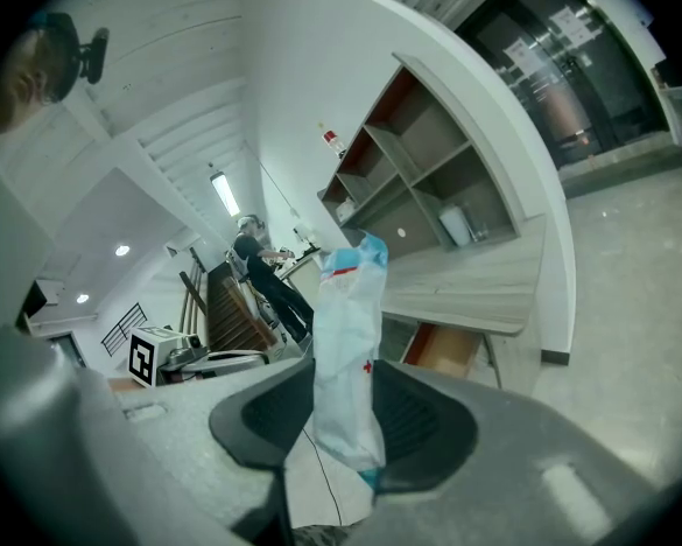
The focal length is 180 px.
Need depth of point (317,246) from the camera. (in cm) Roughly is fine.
I'd say 210 cm.
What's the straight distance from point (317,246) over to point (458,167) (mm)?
Looks like 1759 mm.
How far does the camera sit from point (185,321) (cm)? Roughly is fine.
I'd say 287 cm.
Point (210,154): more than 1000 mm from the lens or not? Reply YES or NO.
YES
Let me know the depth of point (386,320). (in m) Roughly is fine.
It's 1.14 m away.
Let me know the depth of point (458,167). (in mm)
471 mm or so.
